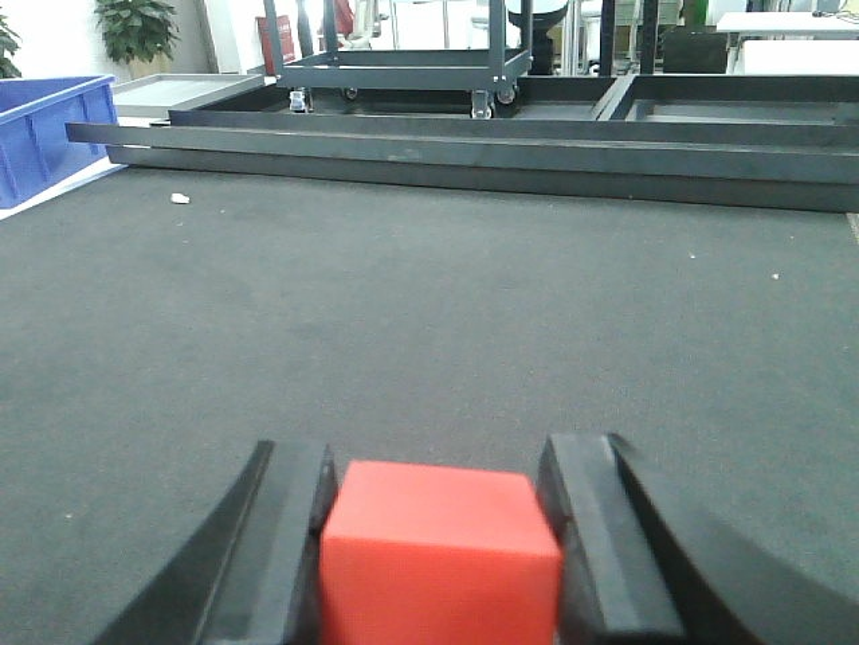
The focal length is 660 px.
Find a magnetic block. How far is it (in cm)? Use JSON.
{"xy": [440, 556], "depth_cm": 9.2}
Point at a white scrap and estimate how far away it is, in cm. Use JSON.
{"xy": [179, 200], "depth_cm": 109.3}
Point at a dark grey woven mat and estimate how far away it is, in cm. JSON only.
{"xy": [443, 311], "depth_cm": 72.2}
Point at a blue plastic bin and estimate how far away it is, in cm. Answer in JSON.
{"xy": [48, 135], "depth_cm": 124.7}
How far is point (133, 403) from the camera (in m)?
0.61
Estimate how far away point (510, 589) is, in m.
0.09
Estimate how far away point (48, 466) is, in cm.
54.5
